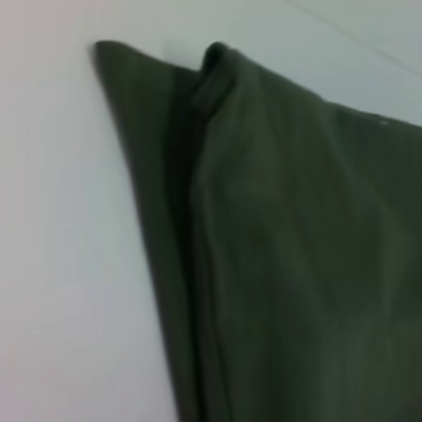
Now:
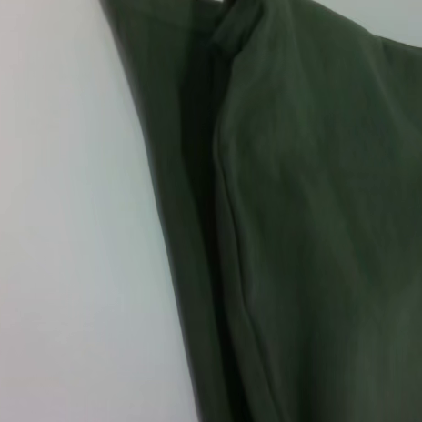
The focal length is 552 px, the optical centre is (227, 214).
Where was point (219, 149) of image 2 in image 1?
[195, 196]
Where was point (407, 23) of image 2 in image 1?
[358, 94]
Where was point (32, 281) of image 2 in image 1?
[33, 303]
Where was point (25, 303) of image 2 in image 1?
[26, 322]
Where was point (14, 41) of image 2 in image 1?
[22, 99]
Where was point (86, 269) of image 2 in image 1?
[79, 295]
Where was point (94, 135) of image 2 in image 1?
[88, 181]
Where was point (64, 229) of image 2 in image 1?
[60, 260]
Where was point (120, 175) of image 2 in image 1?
[109, 215]
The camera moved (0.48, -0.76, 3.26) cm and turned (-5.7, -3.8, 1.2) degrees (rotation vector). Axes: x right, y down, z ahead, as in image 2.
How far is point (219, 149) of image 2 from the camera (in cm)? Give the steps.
Match in image 1: (195, 196)
Lens distortion: small
Without the rotation = (195, 196) rotated by (5.7, 3.8, -1.2) degrees = (231, 141)
Disparity in x = 231 - 219 = 12 px
Pixels from centre = 231 - 227 = 4 px
Depth = (focal length * move right - pixels from centre * move ahead) / disparity = (552 * 0.48 - 4 * 3.26) / 12 = (264.96 - 13.04) / 12 = 251.92 / 12 = 21.0 cm
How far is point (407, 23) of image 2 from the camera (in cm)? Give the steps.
Match in image 1: (358, 94)
Lens distortion: small
Without the rotation = (358, 94) rotated by (5.7, 3.8, -1.2) degrees = (398, 29)
Disparity in x = 398 - 407 = -9 px, too small to triangulate
Estimated depth: about 37.7 cm
